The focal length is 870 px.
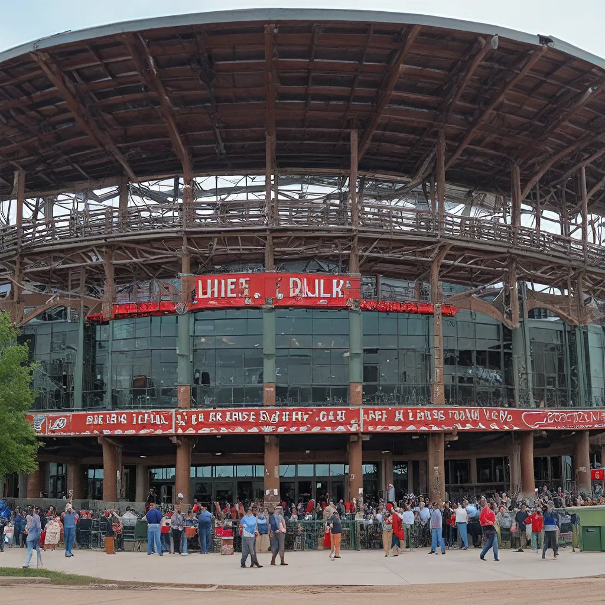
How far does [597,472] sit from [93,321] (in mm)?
26973

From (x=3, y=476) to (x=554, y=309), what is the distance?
28.2 metres

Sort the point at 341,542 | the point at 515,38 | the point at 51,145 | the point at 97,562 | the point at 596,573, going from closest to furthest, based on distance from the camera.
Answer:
1. the point at 596,573
2. the point at 97,562
3. the point at 341,542
4. the point at 515,38
5. the point at 51,145

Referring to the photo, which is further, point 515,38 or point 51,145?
point 51,145

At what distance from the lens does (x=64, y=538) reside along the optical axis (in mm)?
28562

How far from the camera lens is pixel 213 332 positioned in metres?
41.6

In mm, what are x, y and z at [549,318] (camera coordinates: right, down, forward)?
(13428, 882, 47188)

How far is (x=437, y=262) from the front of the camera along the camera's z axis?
4216cm

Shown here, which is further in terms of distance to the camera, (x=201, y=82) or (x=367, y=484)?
(x=367, y=484)

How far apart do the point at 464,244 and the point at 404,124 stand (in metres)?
6.65

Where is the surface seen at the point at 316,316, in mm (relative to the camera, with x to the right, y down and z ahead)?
(663, 691, 41469)

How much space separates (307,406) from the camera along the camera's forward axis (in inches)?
1585

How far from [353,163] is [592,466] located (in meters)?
24.5

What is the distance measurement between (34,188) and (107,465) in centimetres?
1713

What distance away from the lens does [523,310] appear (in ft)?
148

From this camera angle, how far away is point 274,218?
40.3 meters

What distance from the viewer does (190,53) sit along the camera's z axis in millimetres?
36875

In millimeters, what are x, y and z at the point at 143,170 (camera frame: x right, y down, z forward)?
(-8609, -7166, 47156)

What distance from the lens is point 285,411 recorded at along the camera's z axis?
38406 mm

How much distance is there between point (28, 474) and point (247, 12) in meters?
25.6

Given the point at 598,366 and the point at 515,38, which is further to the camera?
the point at 598,366

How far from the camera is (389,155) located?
46.0 meters

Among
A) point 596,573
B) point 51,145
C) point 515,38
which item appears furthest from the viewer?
point 51,145
